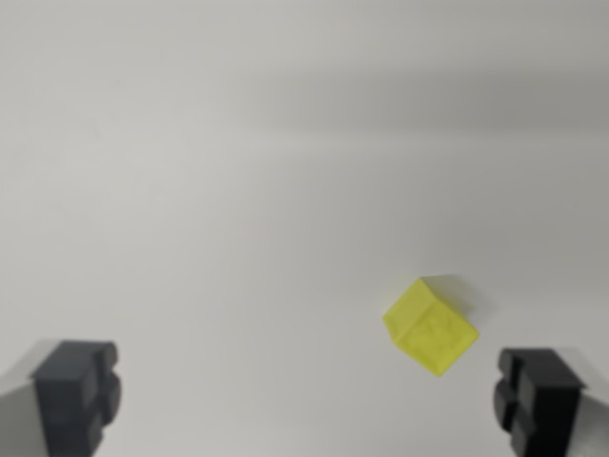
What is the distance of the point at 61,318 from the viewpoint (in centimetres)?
46.6

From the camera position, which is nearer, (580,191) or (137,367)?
(580,191)

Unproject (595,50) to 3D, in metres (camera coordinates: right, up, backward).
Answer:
(0.245, 0.155, -0.419)

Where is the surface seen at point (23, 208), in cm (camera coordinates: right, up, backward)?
(-26.1, 2.0, -44.0)

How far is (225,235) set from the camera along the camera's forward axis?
45.1 centimetres

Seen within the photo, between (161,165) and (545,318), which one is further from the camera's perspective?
(545,318)

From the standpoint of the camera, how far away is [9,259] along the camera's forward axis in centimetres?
45.1

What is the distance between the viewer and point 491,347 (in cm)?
48.6

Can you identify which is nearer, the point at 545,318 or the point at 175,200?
the point at 175,200

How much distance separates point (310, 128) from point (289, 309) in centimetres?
17.5

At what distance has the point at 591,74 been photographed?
16.70 inches

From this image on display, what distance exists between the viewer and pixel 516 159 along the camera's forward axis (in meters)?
0.441

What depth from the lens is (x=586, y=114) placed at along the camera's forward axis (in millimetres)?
433

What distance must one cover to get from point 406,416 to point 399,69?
0.344m

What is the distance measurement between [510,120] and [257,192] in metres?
0.236

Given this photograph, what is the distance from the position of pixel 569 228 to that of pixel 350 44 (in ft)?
0.872

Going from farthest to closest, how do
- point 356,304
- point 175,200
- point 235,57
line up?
point 356,304 > point 175,200 > point 235,57

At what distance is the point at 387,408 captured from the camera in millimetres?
500

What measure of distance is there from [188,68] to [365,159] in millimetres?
173

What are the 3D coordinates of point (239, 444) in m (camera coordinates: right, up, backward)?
(-0.076, -0.223, -0.505)

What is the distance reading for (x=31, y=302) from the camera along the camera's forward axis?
0.462 m

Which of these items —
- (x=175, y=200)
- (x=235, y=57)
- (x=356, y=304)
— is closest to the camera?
(x=235, y=57)

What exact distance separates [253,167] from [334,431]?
286mm
